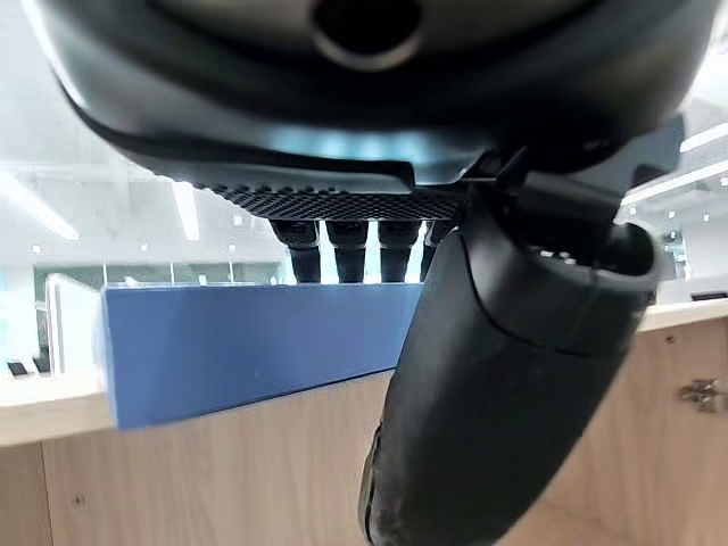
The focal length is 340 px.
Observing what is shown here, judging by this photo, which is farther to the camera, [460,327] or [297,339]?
[297,339]

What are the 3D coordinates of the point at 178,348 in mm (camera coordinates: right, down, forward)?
(-57, 18, 98)

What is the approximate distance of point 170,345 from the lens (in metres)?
0.10

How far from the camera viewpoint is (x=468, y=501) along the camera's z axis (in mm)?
71

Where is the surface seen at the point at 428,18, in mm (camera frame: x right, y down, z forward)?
(5, -29, 38)

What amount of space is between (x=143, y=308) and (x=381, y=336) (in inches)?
3.08

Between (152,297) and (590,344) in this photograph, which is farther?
(152,297)

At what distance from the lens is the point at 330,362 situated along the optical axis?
12.2 cm

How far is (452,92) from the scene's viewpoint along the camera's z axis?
0.147ft

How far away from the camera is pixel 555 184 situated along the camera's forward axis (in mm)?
50

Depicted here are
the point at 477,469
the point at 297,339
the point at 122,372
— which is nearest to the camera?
the point at 477,469

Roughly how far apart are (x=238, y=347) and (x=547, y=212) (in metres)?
0.09

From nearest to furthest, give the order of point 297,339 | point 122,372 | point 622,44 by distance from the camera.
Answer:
point 622,44 < point 122,372 < point 297,339

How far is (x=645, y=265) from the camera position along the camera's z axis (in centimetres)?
5.3

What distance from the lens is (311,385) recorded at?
11.6 cm

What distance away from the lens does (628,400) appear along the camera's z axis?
0.48 metres

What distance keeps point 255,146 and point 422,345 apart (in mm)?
45

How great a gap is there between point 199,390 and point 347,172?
0.08m

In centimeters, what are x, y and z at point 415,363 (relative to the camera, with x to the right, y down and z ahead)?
(0.7, 1.6, 6.9)

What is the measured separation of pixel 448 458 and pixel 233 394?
0.221 ft

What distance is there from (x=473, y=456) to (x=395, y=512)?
2.8 centimetres

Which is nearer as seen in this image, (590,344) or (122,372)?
(590,344)

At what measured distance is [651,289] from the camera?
50 millimetres
